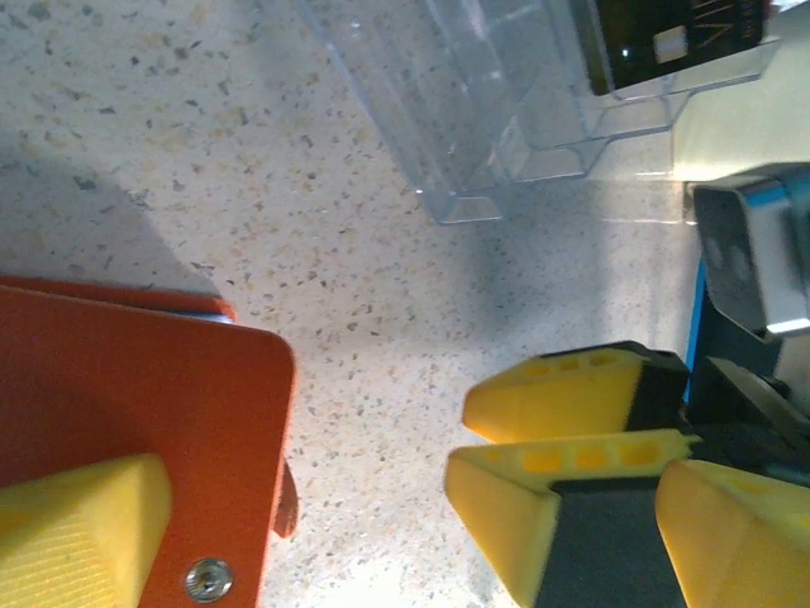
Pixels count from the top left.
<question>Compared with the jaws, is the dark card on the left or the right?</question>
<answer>Looks like right.</answer>
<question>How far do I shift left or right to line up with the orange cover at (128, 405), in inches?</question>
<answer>2.1 inches to the left, roughly.</answer>
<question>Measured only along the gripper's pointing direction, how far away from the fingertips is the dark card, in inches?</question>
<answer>Roughly 4.8 inches.</answer>
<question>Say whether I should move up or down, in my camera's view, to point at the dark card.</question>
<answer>In the picture, up.</answer>
